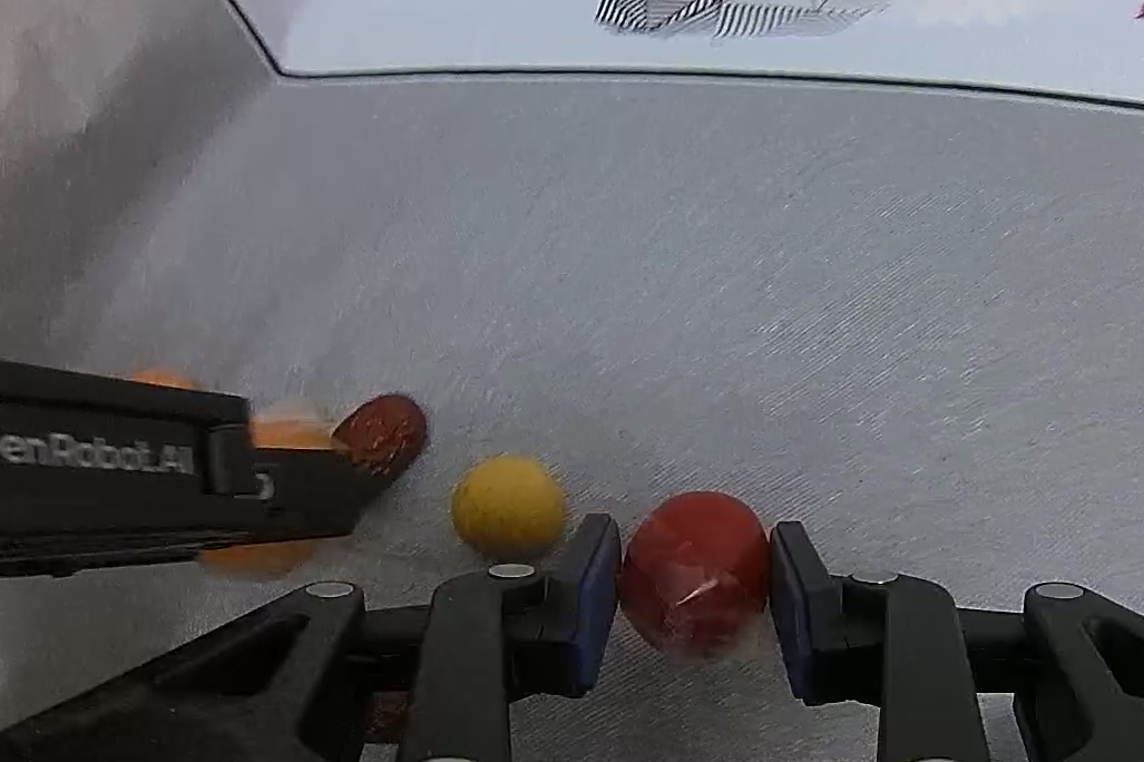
If the wrist rolled 180 degrees so the camera is upside down, would the yellow fruit near column 508, row 509 show up to the left or right of the red ball?
=> right
Which way, left or right in the image, would the red ball be shoved if the yellow fruit near column 508, row 509 were pushed straight into it?
=> right
At a constant speed, which of the red ball or the yellow fruit near column 508, row 509 would the camera reach sooner if heading straight for it?
=> the red ball
